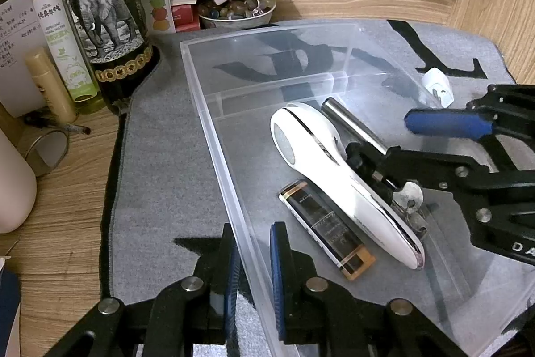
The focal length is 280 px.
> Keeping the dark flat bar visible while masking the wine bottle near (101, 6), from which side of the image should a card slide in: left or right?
left
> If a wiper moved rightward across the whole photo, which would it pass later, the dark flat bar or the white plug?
the white plug
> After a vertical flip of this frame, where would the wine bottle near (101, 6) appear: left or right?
left
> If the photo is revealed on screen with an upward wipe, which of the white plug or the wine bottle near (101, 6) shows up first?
the white plug
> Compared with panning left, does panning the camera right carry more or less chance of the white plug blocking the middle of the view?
more
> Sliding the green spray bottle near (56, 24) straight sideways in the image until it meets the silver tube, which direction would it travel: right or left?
right
